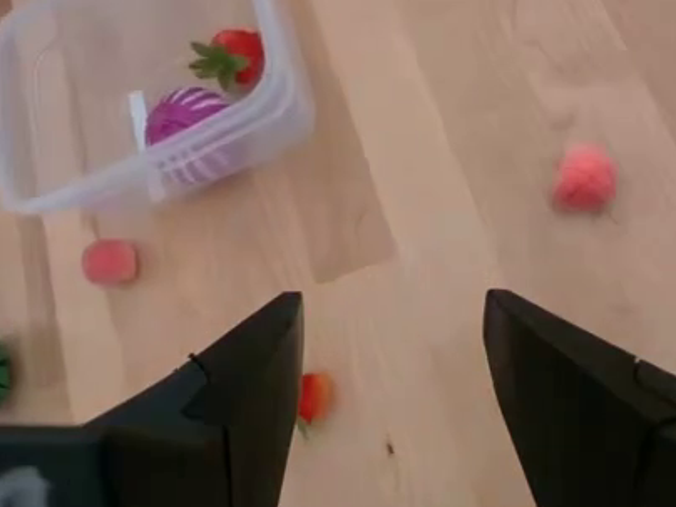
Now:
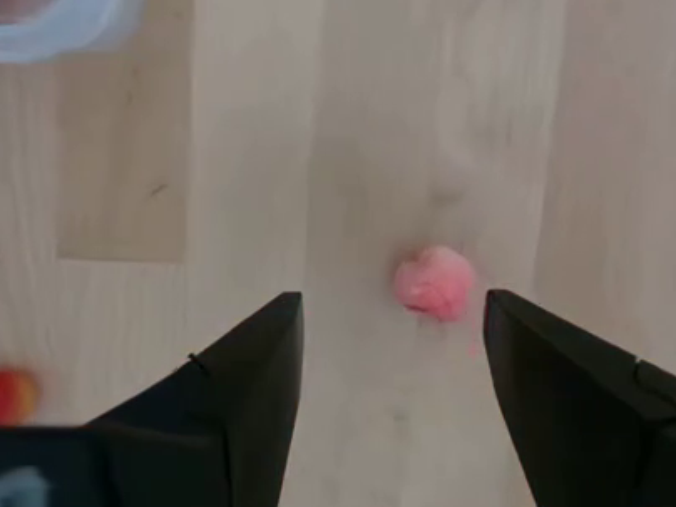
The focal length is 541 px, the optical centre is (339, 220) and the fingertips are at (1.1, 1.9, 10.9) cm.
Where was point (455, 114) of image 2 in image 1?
[540, 67]
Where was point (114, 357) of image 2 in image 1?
[372, 341]
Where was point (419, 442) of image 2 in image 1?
[652, 325]
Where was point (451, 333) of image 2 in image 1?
[624, 215]
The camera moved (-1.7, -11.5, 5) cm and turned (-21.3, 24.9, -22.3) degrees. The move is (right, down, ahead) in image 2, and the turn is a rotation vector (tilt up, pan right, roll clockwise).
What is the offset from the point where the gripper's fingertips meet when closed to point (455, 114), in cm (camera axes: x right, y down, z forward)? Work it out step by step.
In image 1: (540, 67)
Lens distortion: small
With the camera's turn undone = (540, 67) rotated by (21.3, -24.9, 22.3) degrees = (398, -103)
Disparity in y = -103 - 114 = -217 px
Pixels from centre = -103 - 220 = -323 px
Depth = (focal length * move down - pixels from centre * move ahead) / disparity = (541 * (-11.5) - (-323) * 5) / (-217) = (-6221.5 - (-1615)) / (-217) = -4606.5 / (-217) = 21.2 cm
Right of the camera = (x - centre x) * depth / focal length = (455 - 339) * 21.2 / 541 = 4.5 cm
Down from the camera = (y - centre y) * depth / focal length = (114 - 220) * 21.2 / 541 = -4.2 cm
From the fingertips = (right, down, depth) - fingertips = (4.5, -4.2, 21.2) - (1.1, 1.9, 10.9) = (3.4, -6.1, 10.3) cm
Would the fingertips close on that exact spot? no
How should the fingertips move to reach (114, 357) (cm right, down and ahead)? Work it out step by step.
In image 1: (372, 341)
Lens distortion: small
With the camera's turn undone = (372, 341) rotated by (21.3, -24.9, 22.3) degrees = (119, 95)
Disparity in y = 95 - 357 = -262 px
Pixels from centre = 95 - 220 = -125 px
Depth = (focal length * move down - pixels from centre * move ahead) / disparity = (541 * (-11.5) - (-125) * 5) / (-262) = (-6221.5 - (-625)) / (-262) = -5596.5 / (-262) = 21.4 cm
Right of the camera = (x - centre x) * depth / focal length = (114 - 339) * 21.4 / 541 = -8.9 cm
Down from the camera = (y - centre y) * depth / focal length = (357 - 220) * 21.4 / 541 = 5.4 cm
From the fingertips = (right, down, depth) - fingertips = (-8.9, 5.4, 21.4) - (1.1, 1.9, 10.9) = (-10.0, 3.5, 10.5) cm
Would the fingertips close on that exact spot? no
